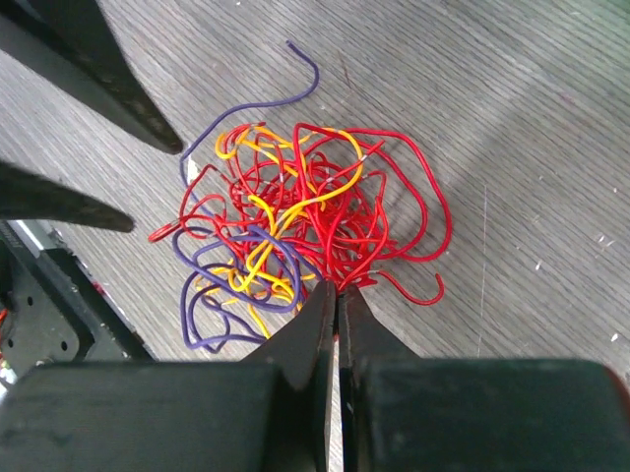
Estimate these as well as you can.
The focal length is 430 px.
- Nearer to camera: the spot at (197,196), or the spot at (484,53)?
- The spot at (484,53) is closer to the camera.
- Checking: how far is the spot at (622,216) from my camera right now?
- 13.6 centimeters from the camera.
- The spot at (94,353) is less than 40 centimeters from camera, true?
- yes
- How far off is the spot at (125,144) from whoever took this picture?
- Its depth is about 24.4 centimeters.
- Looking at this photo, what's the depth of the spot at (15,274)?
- About 28.6 centimeters from the camera.
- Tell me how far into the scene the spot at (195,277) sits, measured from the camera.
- Maybe 22.8 centimeters.
